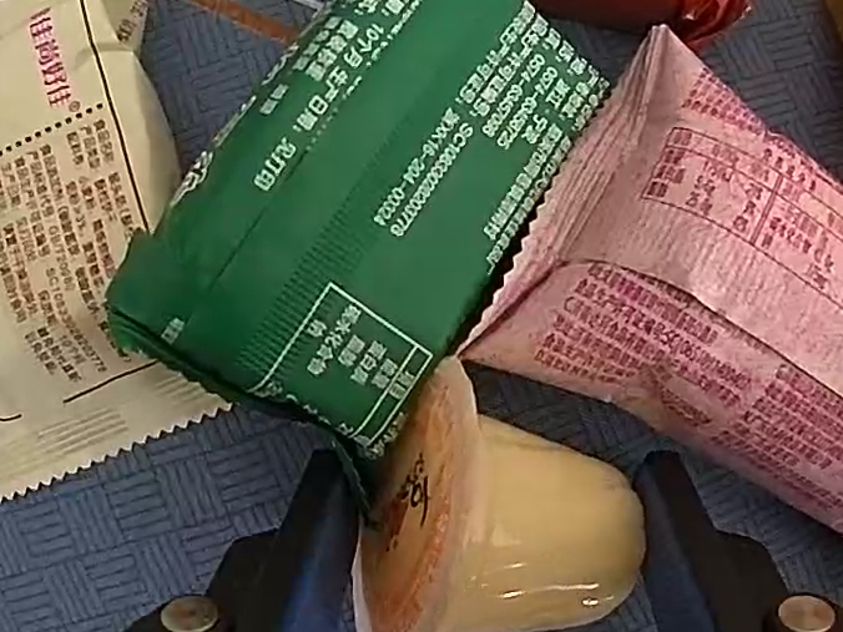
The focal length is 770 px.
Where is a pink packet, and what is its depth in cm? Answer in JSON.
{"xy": [730, 293], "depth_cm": 10.0}
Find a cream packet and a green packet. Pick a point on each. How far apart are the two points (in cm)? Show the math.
Cream packet: pixel (31, 218), depth ≈ 10.8 cm
Green packet: pixel (356, 181), depth ≈ 9.8 cm
Gap across the image ≈ 5.6 cm
Depth gap = 10.8 − 9.8 = 1.0 cm
Total distance = √(gap across the image² + depth gap²) = √(5.6² + 1.0²) = 5.7 cm
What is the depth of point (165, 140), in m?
0.12
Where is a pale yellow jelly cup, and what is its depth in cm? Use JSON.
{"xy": [505, 530], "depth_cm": 9.1}
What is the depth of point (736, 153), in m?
0.10
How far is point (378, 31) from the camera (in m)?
0.10
